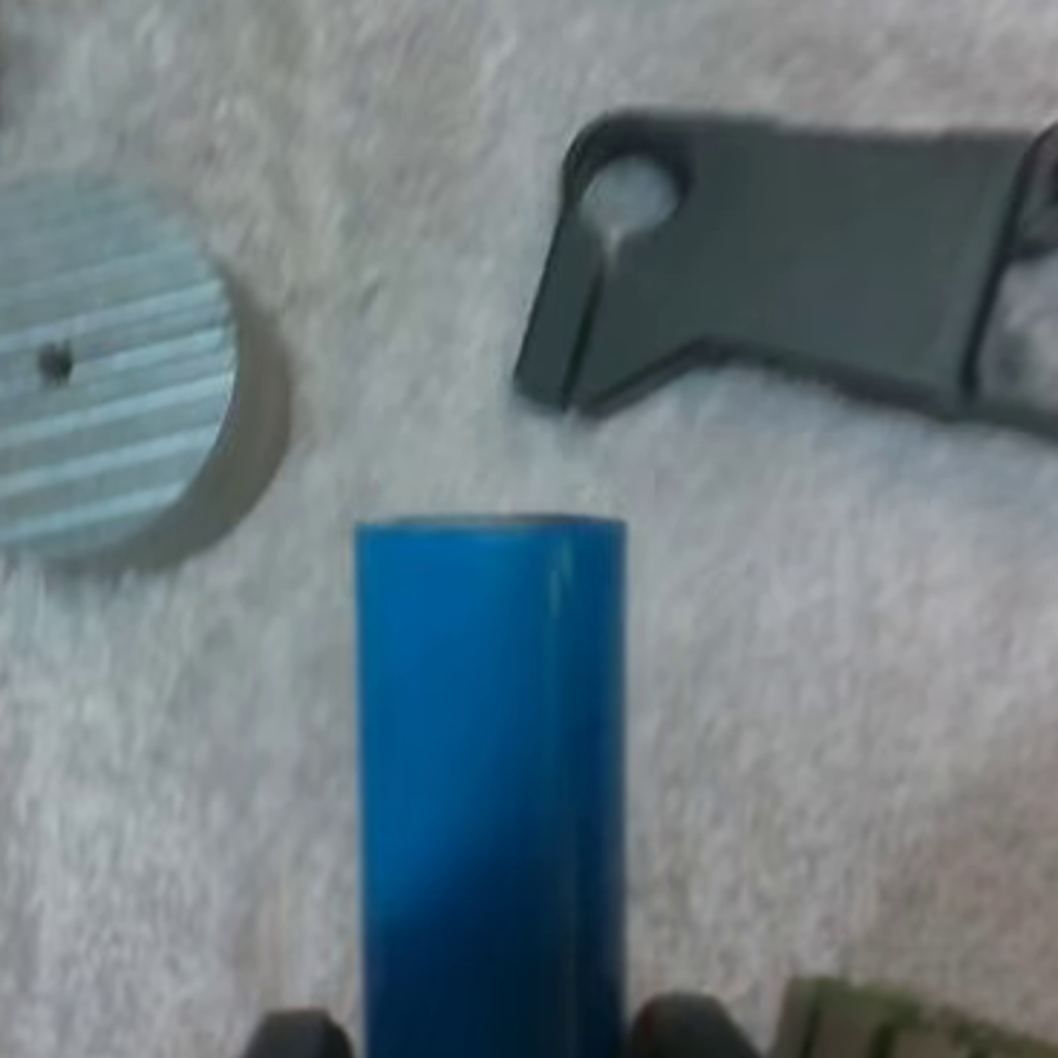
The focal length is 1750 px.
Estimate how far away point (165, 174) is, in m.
0.26
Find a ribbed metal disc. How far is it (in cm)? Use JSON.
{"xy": [79, 405], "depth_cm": 22.6}
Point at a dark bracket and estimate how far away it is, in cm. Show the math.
Pixel: (843, 260)
Edges: (898, 405), (925, 138)
Apparent size = sqrt((925 - 898)^2 + (405 - 138)^2) = 268 px
True size ≈ 3.4 cm
Distance = focal length * true size / apparent size = 1750 * 3.4 / 268 = 22.2 cm
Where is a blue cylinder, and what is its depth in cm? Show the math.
Pixel: (488, 621)
Edges: (364, 890), (624, 890)
Apparent size = 624 - 364 = 260 px
True size ≈ 1.4 cm
Distance = focal length * true size / apparent size = 1750 * 1.4 / 260 = 9.4 cm
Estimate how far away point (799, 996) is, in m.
0.21
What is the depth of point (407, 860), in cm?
9.5
